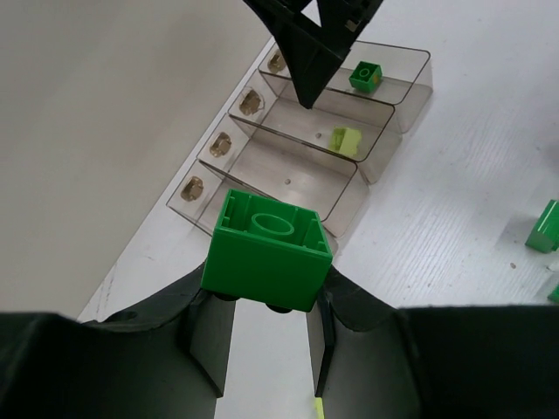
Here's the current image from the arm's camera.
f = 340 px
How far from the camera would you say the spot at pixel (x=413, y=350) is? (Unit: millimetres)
about 36 mm
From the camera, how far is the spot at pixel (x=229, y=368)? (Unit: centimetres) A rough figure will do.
about 42 cm
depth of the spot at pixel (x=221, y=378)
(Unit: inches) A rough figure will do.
about 5 in
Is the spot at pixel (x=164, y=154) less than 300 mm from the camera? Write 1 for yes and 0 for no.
0
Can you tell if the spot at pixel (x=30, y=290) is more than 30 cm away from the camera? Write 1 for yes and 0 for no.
1
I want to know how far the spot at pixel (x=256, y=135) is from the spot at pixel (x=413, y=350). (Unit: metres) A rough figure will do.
about 0.50 m
